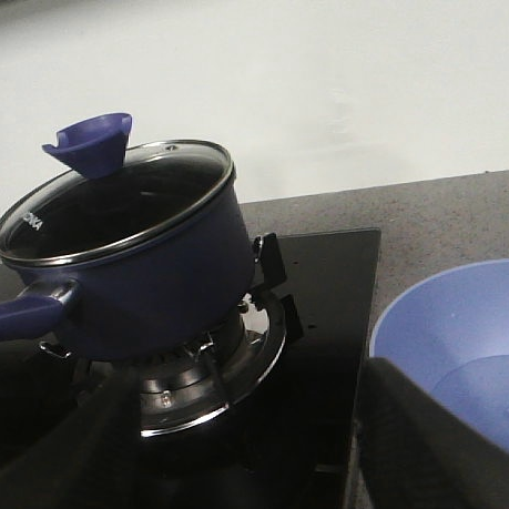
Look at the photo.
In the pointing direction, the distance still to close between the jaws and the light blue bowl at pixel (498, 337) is 19.1 cm.
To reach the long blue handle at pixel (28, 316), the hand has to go left.
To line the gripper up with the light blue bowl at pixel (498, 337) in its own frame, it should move 15.2 cm to the right and 9.2 cm down.
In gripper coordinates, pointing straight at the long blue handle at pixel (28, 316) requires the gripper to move down.
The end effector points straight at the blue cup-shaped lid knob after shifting 10.3 cm to the left and 1.1 cm up.
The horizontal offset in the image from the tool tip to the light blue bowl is 15.2 cm to the right.
